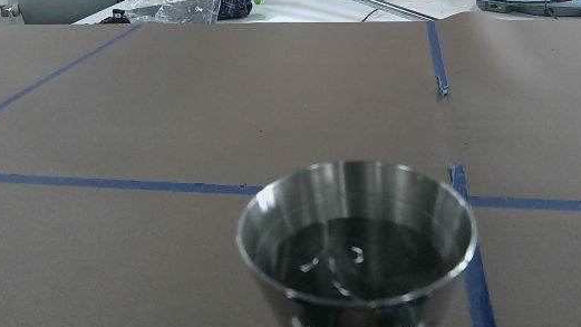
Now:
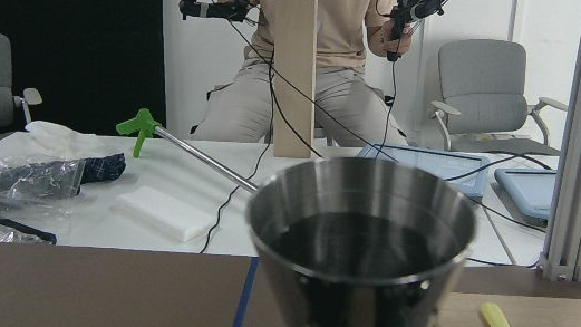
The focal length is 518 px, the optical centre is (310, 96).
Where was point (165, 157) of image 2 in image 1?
[286, 3]
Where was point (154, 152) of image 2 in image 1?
[273, 0]
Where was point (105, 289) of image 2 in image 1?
[290, 42]
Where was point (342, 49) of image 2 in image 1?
out of view
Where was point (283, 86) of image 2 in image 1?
out of view
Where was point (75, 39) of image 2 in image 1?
out of view
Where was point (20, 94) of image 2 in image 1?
out of view
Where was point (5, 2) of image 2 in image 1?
out of view
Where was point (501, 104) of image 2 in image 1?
out of view
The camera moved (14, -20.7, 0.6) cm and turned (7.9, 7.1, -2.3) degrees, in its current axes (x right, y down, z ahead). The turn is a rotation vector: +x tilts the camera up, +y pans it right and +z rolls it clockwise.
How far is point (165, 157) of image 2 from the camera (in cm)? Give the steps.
In image 1: (286, 3)
Lens distortion: small
Corrected for the turn = (286, 3) rotated by (-7.9, -7.1, 2.3) degrees = (224, 73)
Parallax in y = 73 - 157 = -84 px
Pixels from centre = 73 - 96 = -23 px
Depth = (focal length * move down - pixels from centre * move ahead) / parallax = (518 * (-20.7) - (-23) * 0.6) / (-84) = (-10722.6 - (-13.8)) / (-84) = -10708.8 / (-84) = 127.5 cm
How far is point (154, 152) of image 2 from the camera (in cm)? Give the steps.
In image 1: (273, 0)
Lens distortion: small
Corrected for the turn = (273, 0) rotated by (-7.9, -7.1, 2.3) degrees = (211, 69)
Parallax in y = 69 - 152 = -83 px
Pixels from centre = 69 - 96 = -27 px
Depth = (focal length * move down - pixels from centre * move ahead) / parallax = (518 * (-20.7) - (-27) * 0.6) / (-83) = (-10722.6 - (-16.2)) / (-83) = -10706.4 / (-83) = 129.0 cm
